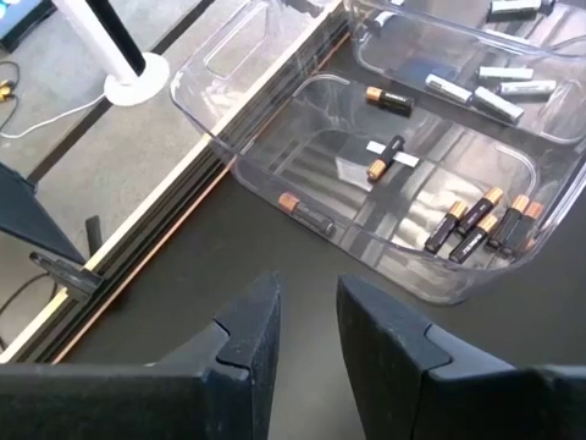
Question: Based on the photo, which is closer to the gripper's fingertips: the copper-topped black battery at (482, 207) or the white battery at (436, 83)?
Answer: The copper-topped black battery.

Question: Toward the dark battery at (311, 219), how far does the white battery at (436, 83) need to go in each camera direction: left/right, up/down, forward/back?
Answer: Left 11.5 cm, down 12.1 cm and back 3.4 cm.

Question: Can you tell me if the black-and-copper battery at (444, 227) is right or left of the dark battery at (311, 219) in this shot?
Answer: Right.

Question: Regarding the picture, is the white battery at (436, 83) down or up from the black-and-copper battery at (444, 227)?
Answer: Up.

